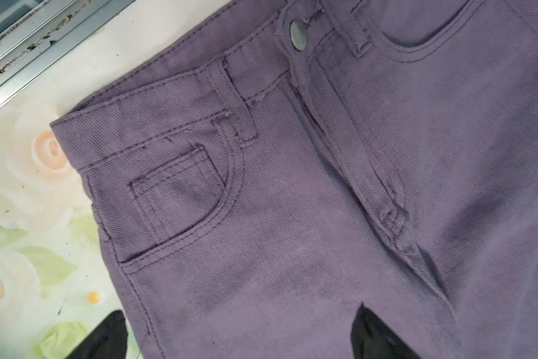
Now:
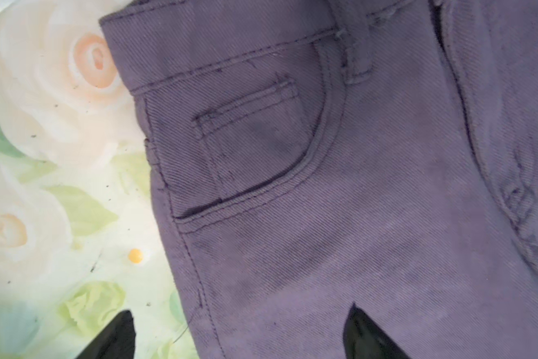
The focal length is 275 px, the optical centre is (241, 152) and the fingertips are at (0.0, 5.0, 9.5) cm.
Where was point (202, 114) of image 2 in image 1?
[134, 180]
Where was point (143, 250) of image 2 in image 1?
[99, 291]
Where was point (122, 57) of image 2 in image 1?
[68, 148]
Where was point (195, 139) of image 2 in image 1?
[130, 200]
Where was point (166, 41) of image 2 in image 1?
[99, 133]
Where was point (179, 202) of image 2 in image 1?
[121, 250]
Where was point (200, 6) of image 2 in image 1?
[124, 105]
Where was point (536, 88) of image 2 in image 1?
[390, 133]
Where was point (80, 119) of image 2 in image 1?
[42, 194]
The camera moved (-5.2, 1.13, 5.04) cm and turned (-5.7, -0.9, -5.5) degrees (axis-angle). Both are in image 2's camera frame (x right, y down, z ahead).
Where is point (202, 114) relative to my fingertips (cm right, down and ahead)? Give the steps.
Same point in image 1: (134, 180)
Lens distortion: small
With the camera's turn undone = (134, 180) rotated by (5.7, 0.9, 5.5) degrees = (138, 142)
Shift in x = 138 − 202 = -64 px
Pixels from centre = 138 − 241 = -103 px
Depth = (focal length × move right − pixels from centre × move ahead) / shift = (275 × (-5.2) − (-103) × 5.04) / (-64) = (-1430 − (-519.12)) / (-64) = -910.88 / (-64) = 14.2 cm
Right of the camera ≈ -2.0 cm
Down from the camera ≈ -1.8 cm
Offset = (right, down, depth) − fingertips = (-2.0, -1.8, 14.2) − (0.0, 5.0, 9.5) = (-2.0, -6.8, 4.7) cm
Between the fingers? no
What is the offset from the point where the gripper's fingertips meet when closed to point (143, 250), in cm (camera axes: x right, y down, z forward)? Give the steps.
Same point in image 1: (99, 291)
Lens distortion: small
With the camera's turn undone = (99, 291) rotated by (5.7, 0.9, 5.5) degrees = (99, 244)
Shift in x = 99 − 143 = -44 px
Pixels from centre = 99 − 241 = -142 px
Depth = (focal length × move right − pixels from centre × move ahead) / shift = (275 × (-5.2) − (-142) × 5.04) / (-44) = (-1430 − (-715.68)) / (-44) = -714.32 / (-44) = 16.2 cm
Right of the camera ≈ -5.7 cm
Down from the camera ≈ 5.4 cm
Offset = (right, down, depth) − fingertips = (-5.7, 5.4, 16.2) − (0.0, 5.0, 9.5) = (-5.7, 0.4, 6.7) cm
Between the fingers? no
